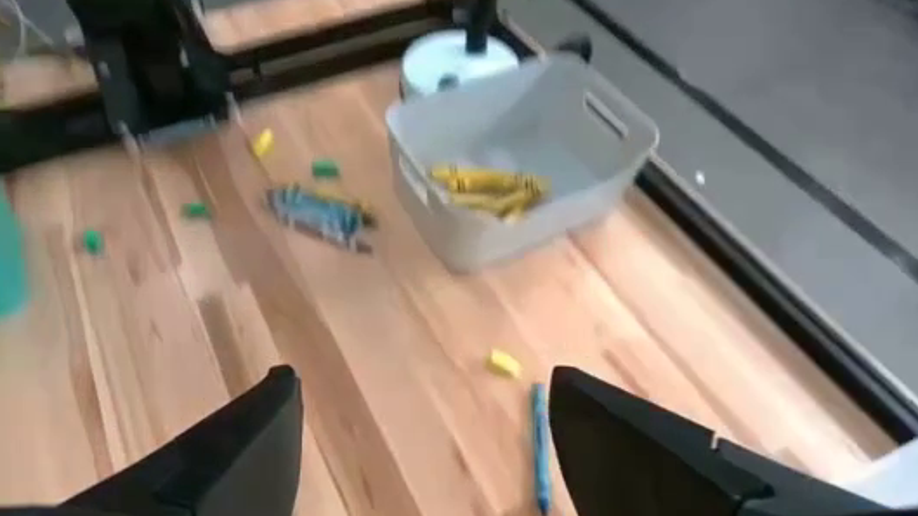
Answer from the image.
If the gripper wants to steer clear of the yellow stub seen at (504, 363), which way should it move laterally?
a. right
b. left
b
robot gripper, avoid the blue crayon seen at (542, 482): which vertical image direction?
a. up
b. down
a
Which way, up or down in the image, would the blue crayon seen at (542, 482) have to slide to end up at the yellow stub seen at (504, 363)?
a. up
b. down
a
Relative to the blue crayon seen at (542, 482), is the gripper positioned on the left or the right in this image?
a. left
b. right
a
